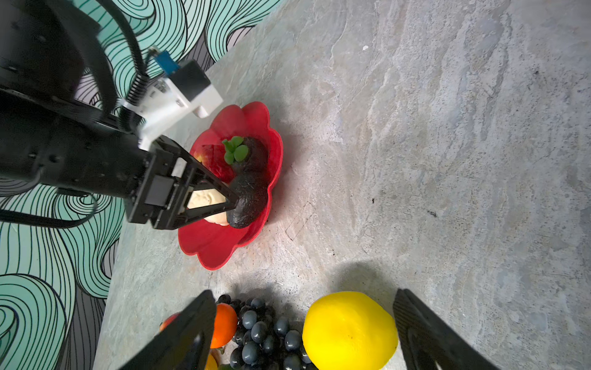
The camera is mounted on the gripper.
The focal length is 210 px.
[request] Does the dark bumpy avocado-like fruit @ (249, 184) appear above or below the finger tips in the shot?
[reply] above
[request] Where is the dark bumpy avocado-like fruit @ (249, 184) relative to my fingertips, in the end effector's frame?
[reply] left by 7.3 centimetres, down by 4.5 centimetres, forward by 19.7 centimetres
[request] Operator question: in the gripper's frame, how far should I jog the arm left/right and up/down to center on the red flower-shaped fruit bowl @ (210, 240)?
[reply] left by 15.1 centimetres, down by 14.6 centimetres
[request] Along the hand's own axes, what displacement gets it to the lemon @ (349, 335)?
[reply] right by 3.8 centimetres, down by 9.0 centimetres, forward by 3.5 centimetres
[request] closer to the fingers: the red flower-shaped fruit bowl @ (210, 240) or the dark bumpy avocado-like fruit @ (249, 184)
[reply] the dark bumpy avocado-like fruit
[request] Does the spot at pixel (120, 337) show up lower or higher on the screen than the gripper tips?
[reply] lower
